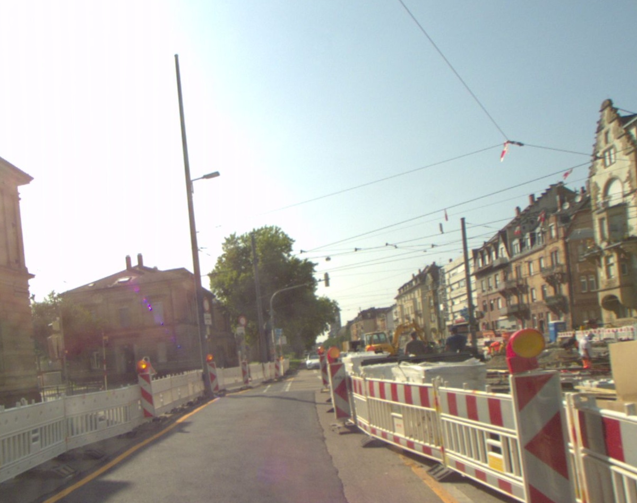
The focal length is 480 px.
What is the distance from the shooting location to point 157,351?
4504 centimetres

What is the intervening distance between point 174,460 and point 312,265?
5276cm

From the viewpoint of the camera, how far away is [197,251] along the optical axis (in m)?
18.6

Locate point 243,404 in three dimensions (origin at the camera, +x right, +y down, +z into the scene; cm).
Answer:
(-206, 414, 1292)

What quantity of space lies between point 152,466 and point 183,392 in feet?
27.0

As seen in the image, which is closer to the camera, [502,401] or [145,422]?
[502,401]

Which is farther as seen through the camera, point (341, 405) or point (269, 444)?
point (341, 405)

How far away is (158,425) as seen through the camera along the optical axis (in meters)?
10.6

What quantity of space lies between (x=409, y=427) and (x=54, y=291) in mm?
41037

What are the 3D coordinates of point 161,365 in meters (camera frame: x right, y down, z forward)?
(-15.36, 10.68, 44.69)

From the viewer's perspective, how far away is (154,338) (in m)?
45.2

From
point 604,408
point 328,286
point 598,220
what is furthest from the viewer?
point 598,220

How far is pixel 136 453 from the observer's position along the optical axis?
285 inches

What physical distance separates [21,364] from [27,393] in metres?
1.27

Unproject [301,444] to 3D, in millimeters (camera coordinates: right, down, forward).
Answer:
(-248, 3075, 7580)

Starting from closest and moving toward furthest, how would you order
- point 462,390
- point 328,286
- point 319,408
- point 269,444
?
1. point 462,390
2. point 269,444
3. point 319,408
4. point 328,286

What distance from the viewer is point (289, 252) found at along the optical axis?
62613 millimetres

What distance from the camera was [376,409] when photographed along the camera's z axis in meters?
7.25

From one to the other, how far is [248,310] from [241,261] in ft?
19.3

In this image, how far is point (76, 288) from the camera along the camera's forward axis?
153ft

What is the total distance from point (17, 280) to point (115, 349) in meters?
29.0

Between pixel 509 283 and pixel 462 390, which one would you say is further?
pixel 509 283

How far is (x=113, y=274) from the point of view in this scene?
165 feet
